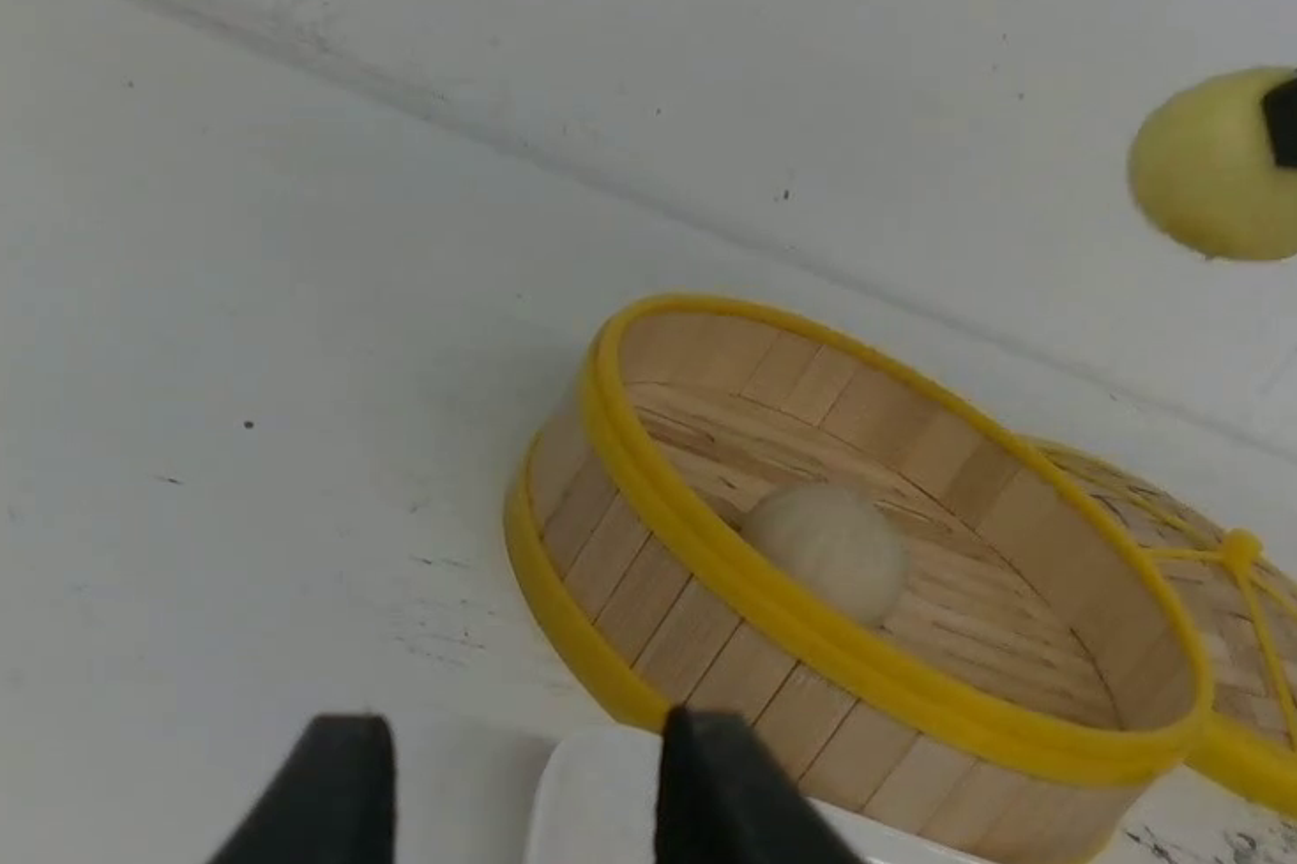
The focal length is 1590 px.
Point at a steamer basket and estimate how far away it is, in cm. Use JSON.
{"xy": [981, 720], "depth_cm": 43.6}
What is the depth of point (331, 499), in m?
0.49
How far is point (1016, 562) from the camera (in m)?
0.60
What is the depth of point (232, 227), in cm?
61.3
